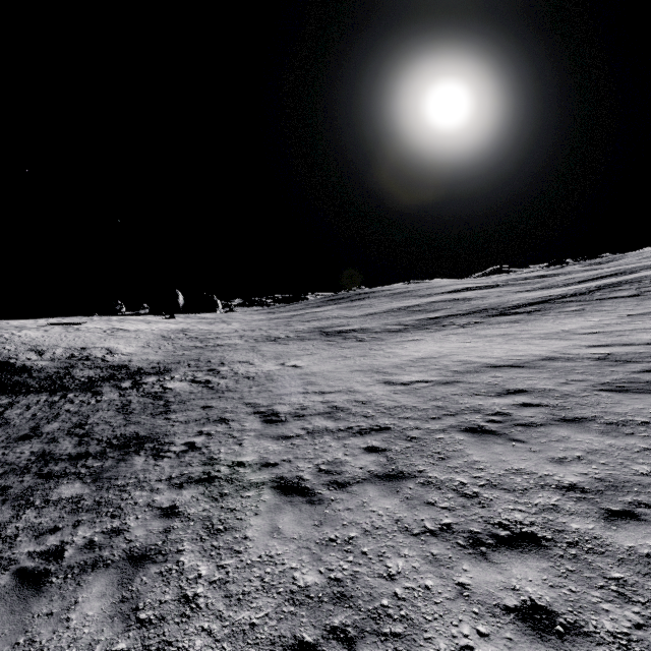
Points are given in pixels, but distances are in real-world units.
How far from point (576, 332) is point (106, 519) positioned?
61.9ft

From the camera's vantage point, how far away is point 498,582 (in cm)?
350

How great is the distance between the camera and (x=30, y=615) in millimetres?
4234

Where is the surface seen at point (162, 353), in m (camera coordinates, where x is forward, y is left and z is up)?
(28.98, 14.54, -2.49)

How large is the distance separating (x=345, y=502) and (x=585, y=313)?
817 inches

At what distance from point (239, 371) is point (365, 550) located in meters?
15.6

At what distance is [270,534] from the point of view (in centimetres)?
490

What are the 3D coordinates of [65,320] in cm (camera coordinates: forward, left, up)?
(5875, 4691, 83)

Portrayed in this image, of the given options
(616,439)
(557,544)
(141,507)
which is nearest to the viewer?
(557,544)

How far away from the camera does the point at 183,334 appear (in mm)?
41969

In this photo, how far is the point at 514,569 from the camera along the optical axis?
362cm

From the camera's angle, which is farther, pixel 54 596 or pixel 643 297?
pixel 643 297

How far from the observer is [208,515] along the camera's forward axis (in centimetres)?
570

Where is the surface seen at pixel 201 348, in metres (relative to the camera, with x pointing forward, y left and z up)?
(29.59, 11.24, -2.08)

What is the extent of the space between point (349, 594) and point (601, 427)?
5.86m

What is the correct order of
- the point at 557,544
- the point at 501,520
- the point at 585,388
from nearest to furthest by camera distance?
the point at 557,544
the point at 501,520
the point at 585,388

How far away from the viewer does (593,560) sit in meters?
3.55

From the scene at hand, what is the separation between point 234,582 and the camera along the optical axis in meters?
4.12

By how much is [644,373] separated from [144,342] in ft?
129

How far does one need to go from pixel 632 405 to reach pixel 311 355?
15695mm

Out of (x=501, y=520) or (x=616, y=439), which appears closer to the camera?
(x=501, y=520)

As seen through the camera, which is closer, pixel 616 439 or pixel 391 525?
pixel 391 525

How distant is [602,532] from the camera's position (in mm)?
3898
